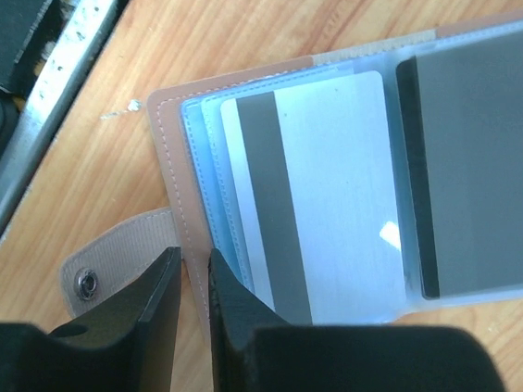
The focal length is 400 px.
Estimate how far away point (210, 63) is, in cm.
14.1
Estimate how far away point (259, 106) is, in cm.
13.1
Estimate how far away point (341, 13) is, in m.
0.136
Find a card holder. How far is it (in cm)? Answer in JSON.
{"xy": [422, 67], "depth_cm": 12.6}
